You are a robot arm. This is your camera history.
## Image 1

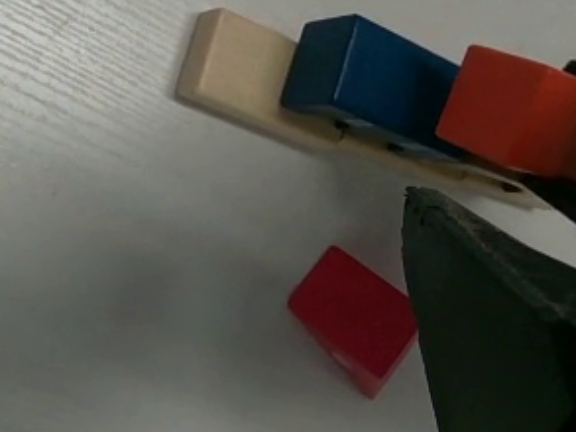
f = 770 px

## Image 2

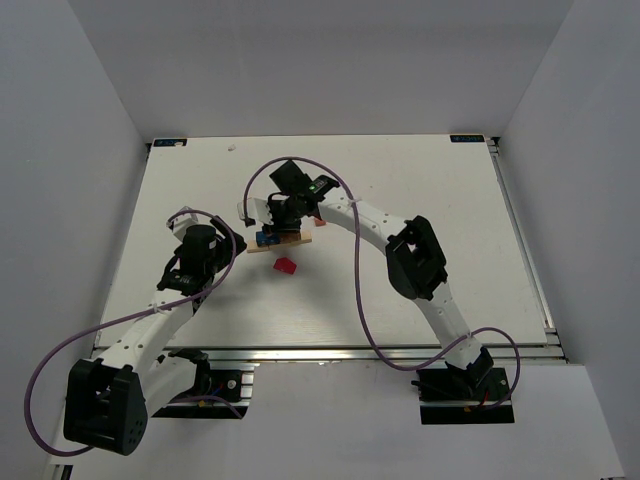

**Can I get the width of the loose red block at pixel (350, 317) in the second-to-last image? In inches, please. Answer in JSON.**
{"estimate_in": 1.7}

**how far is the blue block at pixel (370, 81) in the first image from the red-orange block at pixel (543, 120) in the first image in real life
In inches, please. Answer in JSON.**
{"estimate_in": 2.0}

